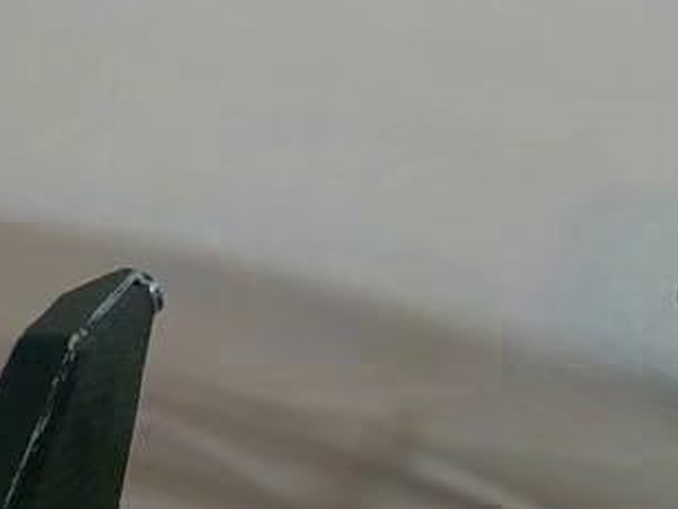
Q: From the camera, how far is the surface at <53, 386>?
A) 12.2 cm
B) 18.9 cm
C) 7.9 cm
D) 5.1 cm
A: C) 7.9 cm
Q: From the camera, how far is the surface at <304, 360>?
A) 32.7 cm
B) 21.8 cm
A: B) 21.8 cm
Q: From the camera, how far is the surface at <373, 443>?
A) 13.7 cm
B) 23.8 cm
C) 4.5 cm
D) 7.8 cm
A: B) 23.8 cm
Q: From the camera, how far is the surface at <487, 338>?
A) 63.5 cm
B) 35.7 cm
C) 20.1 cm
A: C) 20.1 cm
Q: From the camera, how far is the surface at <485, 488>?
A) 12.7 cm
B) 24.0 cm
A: B) 24.0 cm
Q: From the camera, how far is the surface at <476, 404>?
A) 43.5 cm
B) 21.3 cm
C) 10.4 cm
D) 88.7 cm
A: B) 21.3 cm
